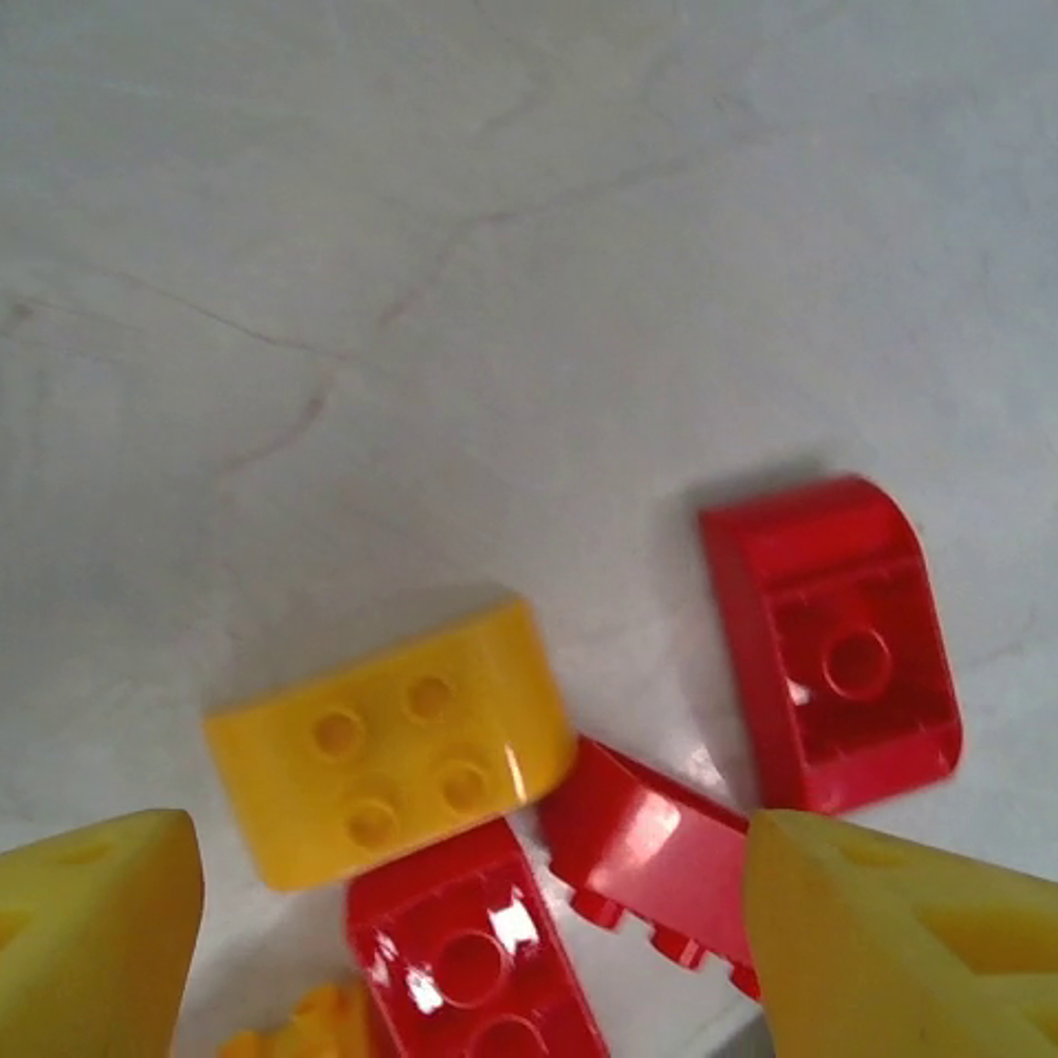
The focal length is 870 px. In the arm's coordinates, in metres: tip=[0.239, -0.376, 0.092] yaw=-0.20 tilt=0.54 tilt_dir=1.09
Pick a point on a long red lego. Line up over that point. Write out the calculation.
Long red lego: at (818, 571)
Going straight down, the gripper lands at: (421, 763)
Error right in the picture ≈ 0.069 m
Error up in the picture ≈ 0.030 m
Picture right, in the arm's axes = (cos(yaw), sin(yaw)) = (cos(-0.20), sin(-0.20)) = (0.980, -0.199)
Picture up, in the arm's axes = (-sin(yaw), cos(yaw)) = (0.199, 0.980)
Move = error right * picture right + error up * picture up = 0.069 * (0.980, -0.199) + 0.030 * (0.199, 0.980) = (0.074, 0.016) m
Goal = tip + move = (0.239, -0.376) + (0.074, 0.016) = (0.313, -0.360) m
Distance to move = sqrt(0.074^2 + 0.016^2) = 0.076 m
Lined up to begin with (within 0.02 m)? 0.076 >= 0.02, so no
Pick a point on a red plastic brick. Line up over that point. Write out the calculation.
Red plastic brick: at (450, 935)
Going straight down, the gripper lands at: (421, 763)
Error right in the picture ≈ 0.005 m
Error up in the picture ≈ -0.029 m
Picture right, in the arm's axes = (cos(yaw), sin(yaw)) = (cos(-0.20), sin(-0.20)) = (0.980, -0.199)
Picture up, in the arm's axes = (-sin(yaw), cos(yaw)) = (0.199, 0.980)
Move = error right * picture right + error up * picture up = 0.005 * (0.980, -0.199) + (-0.029) * (0.199, 0.980) = (-0.001, -0.029) m
Goal = tip + move = (0.239, -0.376) + (-0.001, -0.029) = (0.238, -0.405) m
Distance to move = sqrt((-0.001)^2 + (-0.029)^2) = 0.029 m
Lined up to begin with (within 0.02 m)? 0.029 >= 0.02, so no
